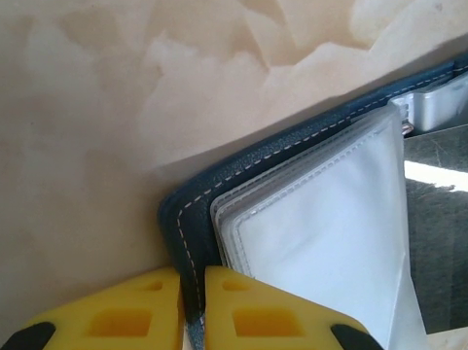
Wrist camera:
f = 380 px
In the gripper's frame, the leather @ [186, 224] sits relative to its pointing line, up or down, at 20mm up.
